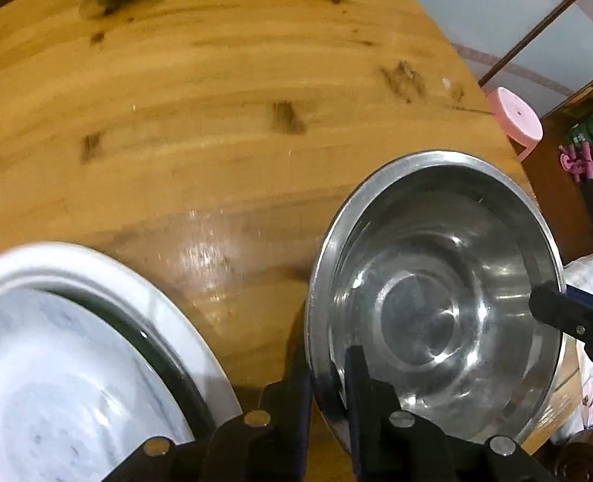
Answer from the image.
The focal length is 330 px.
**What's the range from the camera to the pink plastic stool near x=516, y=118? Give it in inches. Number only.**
36.8

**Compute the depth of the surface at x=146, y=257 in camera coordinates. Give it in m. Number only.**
0.174

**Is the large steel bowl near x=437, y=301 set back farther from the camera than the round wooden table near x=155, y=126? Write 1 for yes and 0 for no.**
0

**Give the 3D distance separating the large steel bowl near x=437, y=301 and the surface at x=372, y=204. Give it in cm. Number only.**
7.9

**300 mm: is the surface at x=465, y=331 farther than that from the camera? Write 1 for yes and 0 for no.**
0

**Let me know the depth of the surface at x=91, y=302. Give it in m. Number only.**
0.141

